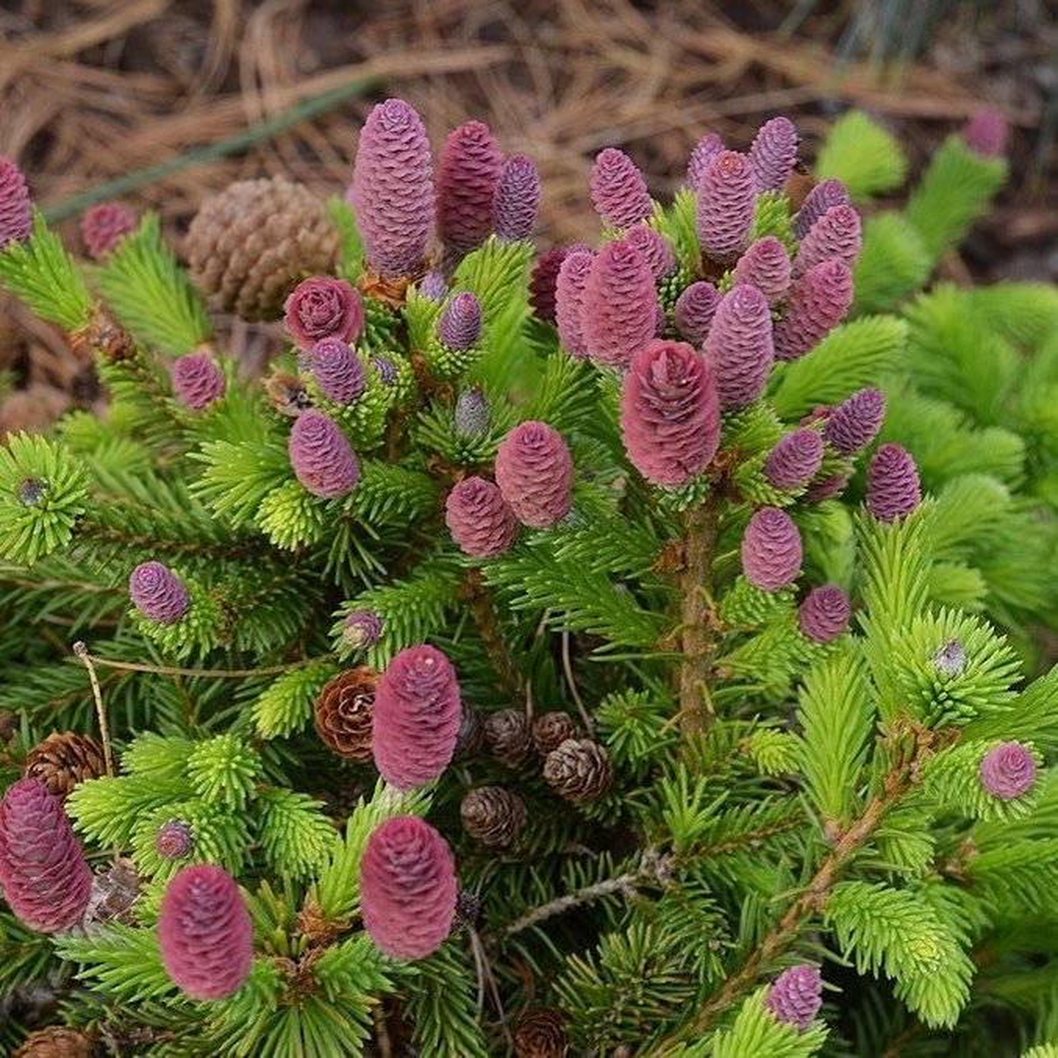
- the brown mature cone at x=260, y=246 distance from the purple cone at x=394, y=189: 11 centimetres
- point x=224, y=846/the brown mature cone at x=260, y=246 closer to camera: point x=224, y=846
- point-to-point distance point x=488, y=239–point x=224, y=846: 15 centimetres
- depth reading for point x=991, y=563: 54 centimetres
